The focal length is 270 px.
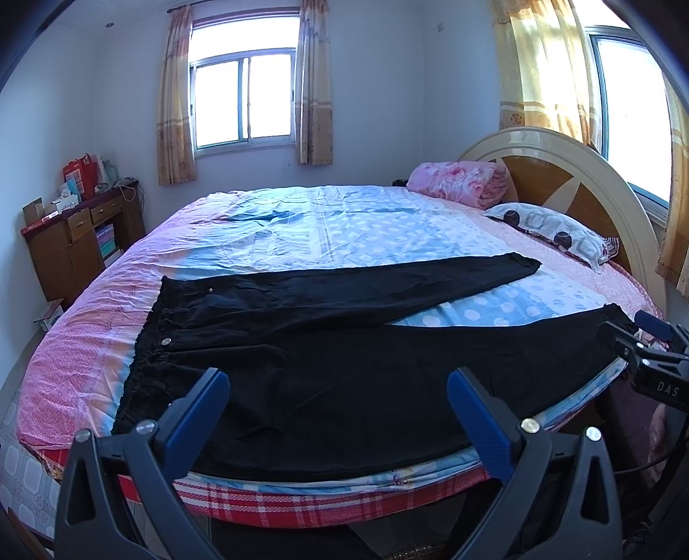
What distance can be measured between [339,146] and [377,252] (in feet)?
6.374

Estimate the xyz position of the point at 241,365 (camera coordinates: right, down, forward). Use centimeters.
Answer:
(-12.2, 9.0, 31.3)

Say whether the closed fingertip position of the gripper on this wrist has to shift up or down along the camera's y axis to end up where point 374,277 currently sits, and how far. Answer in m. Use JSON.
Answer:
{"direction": "up", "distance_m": 0.070}

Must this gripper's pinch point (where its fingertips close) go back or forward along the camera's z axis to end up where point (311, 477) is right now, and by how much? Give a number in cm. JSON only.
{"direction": "forward", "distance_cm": 9.2}

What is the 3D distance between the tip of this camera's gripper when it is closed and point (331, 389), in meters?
0.187

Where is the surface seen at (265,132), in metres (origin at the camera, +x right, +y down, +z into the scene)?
(-0.659, -1.498, 2.037)

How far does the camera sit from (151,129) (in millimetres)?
1626

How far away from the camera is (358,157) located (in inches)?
86.98

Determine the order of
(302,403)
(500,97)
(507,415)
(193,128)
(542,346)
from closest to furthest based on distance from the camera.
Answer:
(507,415) < (302,403) < (542,346) < (500,97) < (193,128)

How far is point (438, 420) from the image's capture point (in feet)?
0.874

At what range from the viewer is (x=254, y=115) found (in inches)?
75.97

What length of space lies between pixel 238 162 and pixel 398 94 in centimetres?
163.9

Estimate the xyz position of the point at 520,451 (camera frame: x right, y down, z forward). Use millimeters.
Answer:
(56, 48, 55)

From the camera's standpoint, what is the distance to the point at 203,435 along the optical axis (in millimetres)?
81

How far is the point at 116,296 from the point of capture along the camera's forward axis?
0.417m

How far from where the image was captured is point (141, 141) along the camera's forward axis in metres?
1.652

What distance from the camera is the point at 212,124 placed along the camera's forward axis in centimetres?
188.1

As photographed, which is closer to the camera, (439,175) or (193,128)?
(439,175)

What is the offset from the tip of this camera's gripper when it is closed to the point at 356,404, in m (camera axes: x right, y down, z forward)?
(0.023, 0.092, 0.155)

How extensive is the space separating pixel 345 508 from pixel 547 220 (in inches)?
44.45

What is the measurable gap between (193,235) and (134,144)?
7.073 feet

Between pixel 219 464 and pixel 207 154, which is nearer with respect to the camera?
pixel 219 464

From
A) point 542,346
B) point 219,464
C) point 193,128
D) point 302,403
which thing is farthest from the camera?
point 193,128

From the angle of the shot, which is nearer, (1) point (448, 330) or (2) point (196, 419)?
(2) point (196, 419)

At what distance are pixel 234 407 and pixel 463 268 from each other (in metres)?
0.549

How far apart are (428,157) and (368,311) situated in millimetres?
2385

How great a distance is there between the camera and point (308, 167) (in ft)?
7.191
